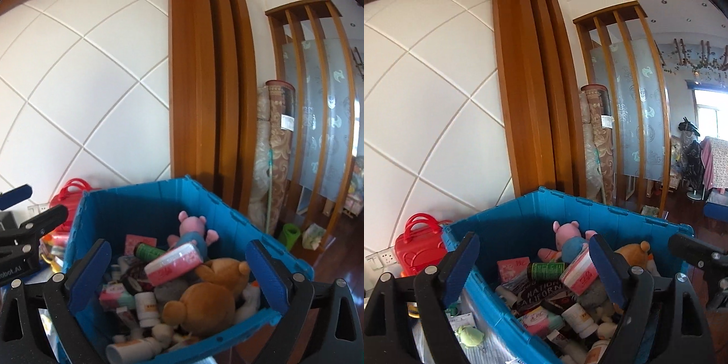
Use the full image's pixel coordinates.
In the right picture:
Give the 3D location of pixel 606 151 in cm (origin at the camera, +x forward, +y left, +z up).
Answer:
(118.0, -43.7, 22.4)

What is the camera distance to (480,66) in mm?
665

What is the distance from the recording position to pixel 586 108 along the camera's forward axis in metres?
1.092

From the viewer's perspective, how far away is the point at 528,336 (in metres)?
0.144

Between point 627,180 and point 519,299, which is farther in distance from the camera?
point 627,180

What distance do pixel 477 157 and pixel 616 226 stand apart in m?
0.649

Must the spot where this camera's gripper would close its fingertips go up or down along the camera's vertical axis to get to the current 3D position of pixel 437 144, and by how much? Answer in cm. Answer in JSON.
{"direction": "up", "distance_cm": 20.6}

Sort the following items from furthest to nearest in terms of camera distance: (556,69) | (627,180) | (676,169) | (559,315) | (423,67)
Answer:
(676,169)
(627,180)
(556,69)
(423,67)
(559,315)

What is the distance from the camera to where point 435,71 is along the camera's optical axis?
1.724 ft

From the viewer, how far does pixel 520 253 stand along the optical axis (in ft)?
2.101

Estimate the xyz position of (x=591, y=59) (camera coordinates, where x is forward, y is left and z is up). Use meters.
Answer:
(1.234, -0.439, 1.118)

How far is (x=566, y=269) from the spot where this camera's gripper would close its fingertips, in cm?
29.2

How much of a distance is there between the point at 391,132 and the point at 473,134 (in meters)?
0.385

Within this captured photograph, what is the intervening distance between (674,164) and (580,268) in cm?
368.1

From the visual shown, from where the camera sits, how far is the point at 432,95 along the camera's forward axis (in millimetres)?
552

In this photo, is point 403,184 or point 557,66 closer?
point 403,184

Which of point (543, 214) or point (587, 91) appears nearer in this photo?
point (543, 214)

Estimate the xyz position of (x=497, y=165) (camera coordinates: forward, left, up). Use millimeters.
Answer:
(834, 241, 82)

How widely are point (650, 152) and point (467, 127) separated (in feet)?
4.155

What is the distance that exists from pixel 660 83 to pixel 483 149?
1.271 meters

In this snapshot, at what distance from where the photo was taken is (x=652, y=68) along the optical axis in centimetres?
90.3

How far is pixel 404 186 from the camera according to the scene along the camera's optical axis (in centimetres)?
53.3

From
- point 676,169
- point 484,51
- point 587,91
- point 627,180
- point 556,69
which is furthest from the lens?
point 676,169

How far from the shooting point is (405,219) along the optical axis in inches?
21.36

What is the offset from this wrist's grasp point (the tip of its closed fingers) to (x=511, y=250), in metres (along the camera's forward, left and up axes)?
(0.483, 0.119, -0.221)

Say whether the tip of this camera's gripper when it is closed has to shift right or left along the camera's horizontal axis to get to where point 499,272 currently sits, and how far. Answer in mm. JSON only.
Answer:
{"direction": "left", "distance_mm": 143}

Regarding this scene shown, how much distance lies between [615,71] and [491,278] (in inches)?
64.09
